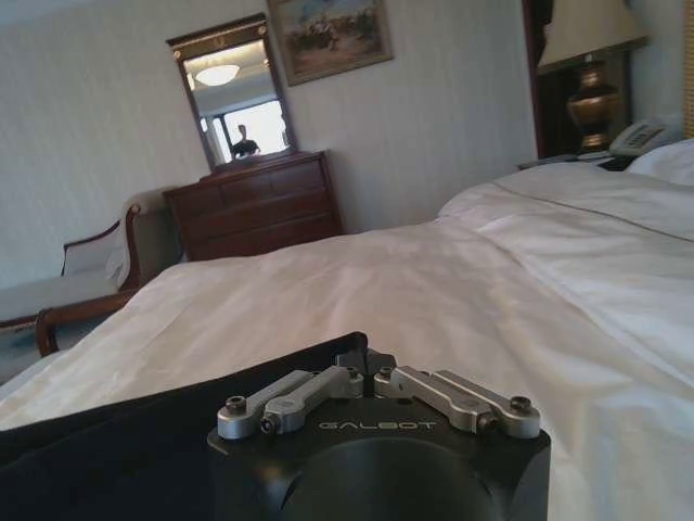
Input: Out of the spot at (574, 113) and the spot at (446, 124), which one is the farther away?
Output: The spot at (446, 124).
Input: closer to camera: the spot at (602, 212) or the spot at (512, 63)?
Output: The spot at (602, 212).
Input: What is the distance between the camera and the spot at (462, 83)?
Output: 3.1 m.
